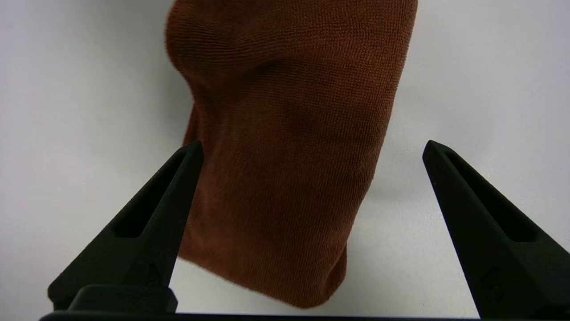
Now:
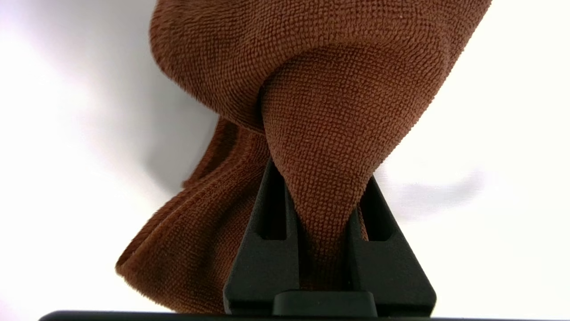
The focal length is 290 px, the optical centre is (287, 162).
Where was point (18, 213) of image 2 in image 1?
[87, 197]
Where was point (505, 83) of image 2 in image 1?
[490, 94]
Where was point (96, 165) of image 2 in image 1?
[151, 158]
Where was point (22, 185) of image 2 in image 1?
[92, 173]
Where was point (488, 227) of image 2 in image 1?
hidden
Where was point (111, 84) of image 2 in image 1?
[167, 93]
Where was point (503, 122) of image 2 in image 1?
[490, 126]
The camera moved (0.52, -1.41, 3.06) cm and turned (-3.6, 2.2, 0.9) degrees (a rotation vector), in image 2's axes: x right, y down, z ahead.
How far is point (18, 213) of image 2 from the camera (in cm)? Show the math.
Match in image 1: (87, 197)
Lens distortion: small
Without the rotation = (87, 197) rotated by (3.6, -2.2, -0.9) degrees = (72, 183)
Parallax in x = 72 - 18 = 54 px
Pixels from centre = 72 - 287 = -215 px
Depth = (focal length * move right - pixels from centre * move ahead) / parallax = (290 * 0.52 - (-215) * 3.06) / 54 = (150.8 - (-657.9)) / 54 = 808.7 / 54 = 15.0 cm
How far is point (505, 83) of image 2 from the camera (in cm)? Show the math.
Match in image 1: (490, 94)
Lens distortion: small
Without the rotation = (490, 94) rotated by (3.6, -2.2, -0.9) degrees = (476, 73)
Parallax in x = 476 - 505 = -29 px
Pixels from centre = 476 - 287 = 189 px
Depth = (focal length * move right - pixels from centre * move ahead) / parallax = (290 * 0.52 - 189 * 3.06) / (-29) = (150.8 - 578.34) / (-29) = -427.54 / (-29) = 14.7 cm
